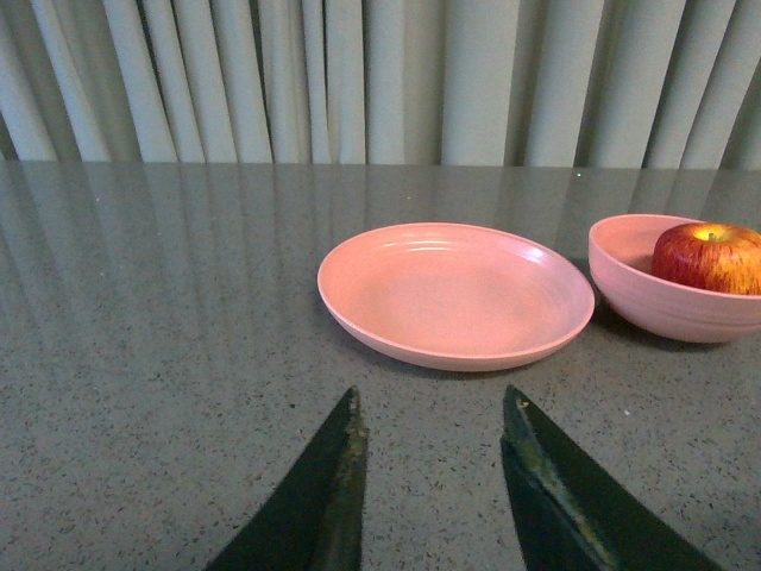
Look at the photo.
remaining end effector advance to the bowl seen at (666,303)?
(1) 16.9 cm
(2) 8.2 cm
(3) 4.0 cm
(1)
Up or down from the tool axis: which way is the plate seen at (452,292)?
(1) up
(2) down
(2)
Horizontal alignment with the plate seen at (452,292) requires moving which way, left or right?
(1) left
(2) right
(2)
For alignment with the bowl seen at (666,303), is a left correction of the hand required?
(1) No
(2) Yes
(1)
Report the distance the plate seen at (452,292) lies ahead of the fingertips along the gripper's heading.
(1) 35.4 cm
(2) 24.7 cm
(2)
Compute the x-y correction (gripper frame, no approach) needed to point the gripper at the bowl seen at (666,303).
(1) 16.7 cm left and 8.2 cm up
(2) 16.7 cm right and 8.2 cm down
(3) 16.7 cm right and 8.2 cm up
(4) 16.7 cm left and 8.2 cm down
(2)
